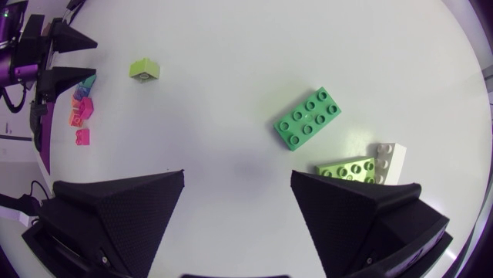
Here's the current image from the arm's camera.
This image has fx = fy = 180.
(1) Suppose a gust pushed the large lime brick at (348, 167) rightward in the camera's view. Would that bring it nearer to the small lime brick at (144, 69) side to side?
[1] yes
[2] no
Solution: [2] no
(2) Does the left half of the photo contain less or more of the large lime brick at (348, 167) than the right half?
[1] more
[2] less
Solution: [2] less
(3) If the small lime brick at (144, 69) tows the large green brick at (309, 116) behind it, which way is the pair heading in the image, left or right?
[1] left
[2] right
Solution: [1] left
